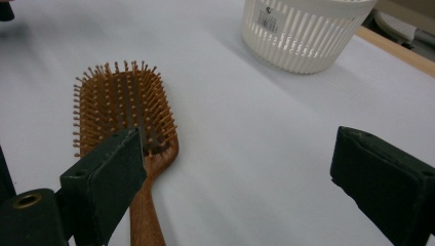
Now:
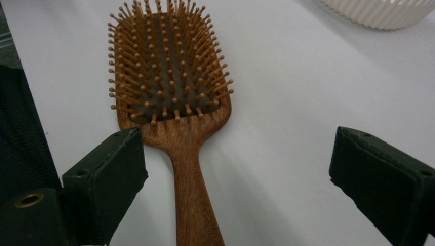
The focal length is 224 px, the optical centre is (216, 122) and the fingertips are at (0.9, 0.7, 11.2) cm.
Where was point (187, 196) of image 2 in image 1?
[139, 224]
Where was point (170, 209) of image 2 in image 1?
[127, 238]
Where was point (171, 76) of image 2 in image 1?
[126, 126]
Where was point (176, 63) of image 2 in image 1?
[131, 115]
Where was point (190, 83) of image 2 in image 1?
[142, 130]
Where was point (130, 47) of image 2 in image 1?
[92, 104]
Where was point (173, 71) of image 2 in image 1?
[127, 122]
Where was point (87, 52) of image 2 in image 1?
[54, 111]
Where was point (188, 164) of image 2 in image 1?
[141, 197]
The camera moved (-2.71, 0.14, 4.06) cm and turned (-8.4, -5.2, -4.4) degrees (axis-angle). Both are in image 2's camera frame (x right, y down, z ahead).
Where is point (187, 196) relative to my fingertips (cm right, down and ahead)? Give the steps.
Match in image 1: (139, 224)
Lens distortion: small
Corrected for the turn = (139, 224) rotated by (8.4, 5.2, 4.4) degrees = (159, 180)
Disparity in x = 159 - 187 = -28 px
Pixels from centre = 159 - 216 = -57 px
Depth = (focal length × move right - pixels from centre × move ahead) / disparity = (224 × (-2.71) - (-57) × 4.06) / (-28) = (-607.04 - (-231.42)) / (-28) = -375.62 / (-28) = 13.4 cm
Right of the camera = (x - centre x) × depth / focal length = (187 - 216) × 13.4 / 224 = -1.7 cm
Down from the camera = (y - centre y) × depth / focal length = (196 - 122) × 13.4 / 224 = 4.4 cm
From the fingertips = (right, down, depth) - fingertips = (-1.7, 4.4, 13.4) - (0.9, 0.7, 11.2) = (-2.6, 3.7, 2.2) cm
Between the fingers? no
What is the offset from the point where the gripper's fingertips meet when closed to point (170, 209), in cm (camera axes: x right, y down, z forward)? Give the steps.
Match in image 1: (127, 238)
Lens distortion: small
Corrected for the turn = (127, 238) rotated by (8.4, 5.2, 4.4) degrees = (148, 191)
Disparity in x = 148 - 170 = -22 px
Pixels from centre = 148 - 216 = -68 px
Depth = (focal length × move right - pixels from centre × move ahead) / disparity = (224 × (-2.71) - (-68) × 4.06) / (-22) = (-607.04 - (-276.08)) / (-22) = -330.96 / (-22) = 15.0 cm
Right of the camera = (x - centre x) × depth / focal length = (170 - 216) × 15.0 / 224 = -3.1 cm
Down from the camera = (y - centre y) × depth / focal length = (209 - 122) × 15.0 / 224 = 5.8 cm
From the fingertips = (right, down, depth) - fingertips = (-3.1, 5.8, 15.0) - (0.9, 0.7, 11.2) = (-4.0, 5.1, 3.8) cm
Between the fingers? no
